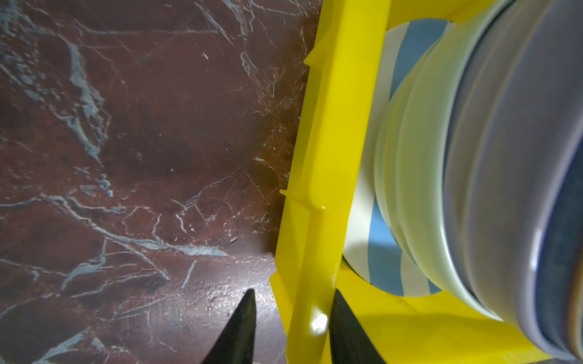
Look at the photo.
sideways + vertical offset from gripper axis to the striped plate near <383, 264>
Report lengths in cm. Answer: 7.4 to the right; 3.9 down
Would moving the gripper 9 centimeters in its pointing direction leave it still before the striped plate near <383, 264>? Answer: no
